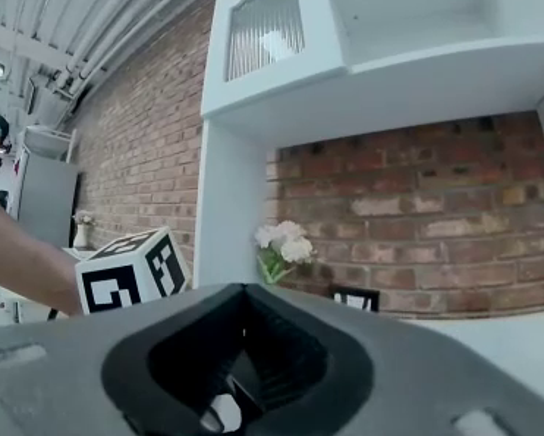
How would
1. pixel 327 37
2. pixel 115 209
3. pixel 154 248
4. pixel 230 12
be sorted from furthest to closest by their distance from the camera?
pixel 115 209, pixel 230 12, pixel 327 37, pixel 154 248

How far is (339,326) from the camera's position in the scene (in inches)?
3.07

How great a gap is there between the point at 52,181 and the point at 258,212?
226.3 cm

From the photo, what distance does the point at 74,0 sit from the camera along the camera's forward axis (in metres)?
0.99

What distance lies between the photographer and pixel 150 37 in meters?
1.36

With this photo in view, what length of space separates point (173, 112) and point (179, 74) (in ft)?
0.87

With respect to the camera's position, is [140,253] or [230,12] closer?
[140,253]

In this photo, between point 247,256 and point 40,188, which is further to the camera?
point 40,188

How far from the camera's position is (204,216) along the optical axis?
43.2 cm

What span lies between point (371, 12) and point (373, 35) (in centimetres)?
6.8

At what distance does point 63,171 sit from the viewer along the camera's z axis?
1614mm

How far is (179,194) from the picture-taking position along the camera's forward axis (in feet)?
3.12

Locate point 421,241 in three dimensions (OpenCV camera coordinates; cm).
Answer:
(36.5, 6.9, 50.8)

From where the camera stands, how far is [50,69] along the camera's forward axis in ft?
6.02

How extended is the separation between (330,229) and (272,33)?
50.6 centimetres

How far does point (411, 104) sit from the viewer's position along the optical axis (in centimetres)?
36.3

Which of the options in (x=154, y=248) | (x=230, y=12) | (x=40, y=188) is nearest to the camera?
(x=154, y=248)

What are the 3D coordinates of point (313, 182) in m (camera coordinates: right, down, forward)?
(0.121, -0.101, 0.643)

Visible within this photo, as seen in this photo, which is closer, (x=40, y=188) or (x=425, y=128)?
(x=425, y=128)

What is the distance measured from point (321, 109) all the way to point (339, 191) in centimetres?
26.5

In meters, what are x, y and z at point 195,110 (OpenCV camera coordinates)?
(-0.366, -0.509, 0.939)

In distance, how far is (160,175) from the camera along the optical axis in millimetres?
1040

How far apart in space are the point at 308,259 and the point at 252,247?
14.9 centimetres
